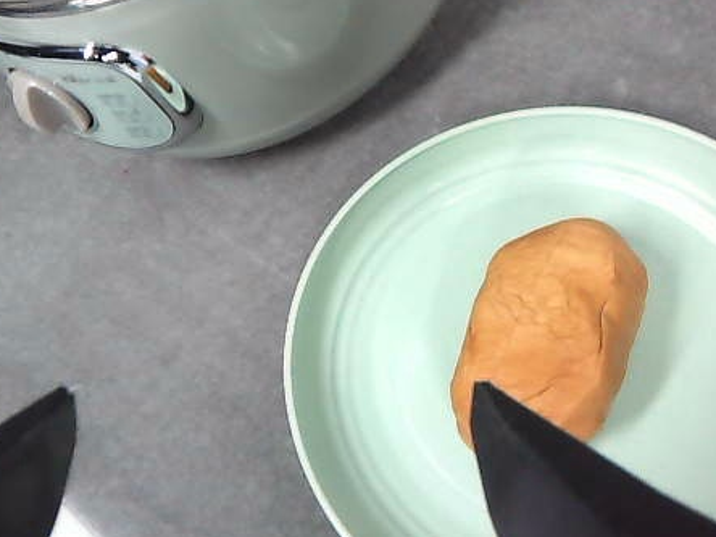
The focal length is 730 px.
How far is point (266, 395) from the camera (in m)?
0.324
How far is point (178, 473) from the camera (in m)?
0.326
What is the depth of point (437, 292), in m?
0.309
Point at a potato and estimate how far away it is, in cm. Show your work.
Position in the image: (549, 318)
Edges: (471, 315), (629, 360)
Apparent span = √((629 − 471)² + (360 − 315)²) = 164 px
True span ≈ 5.2 cm
Distance = focal length × true span ÷ apparent span = 730 × 5.2 ÷ 164 = 23.1 cm
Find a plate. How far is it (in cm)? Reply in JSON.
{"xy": [371, 336], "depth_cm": 31.1}
